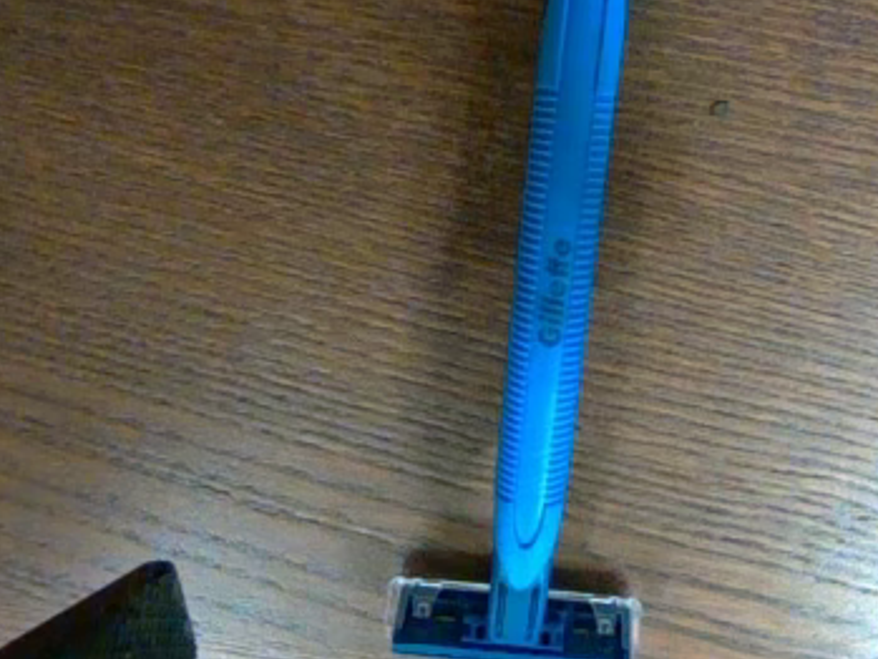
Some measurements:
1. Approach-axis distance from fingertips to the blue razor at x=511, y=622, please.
0.9 inches
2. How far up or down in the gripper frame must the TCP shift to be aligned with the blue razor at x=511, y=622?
1.1 inches down
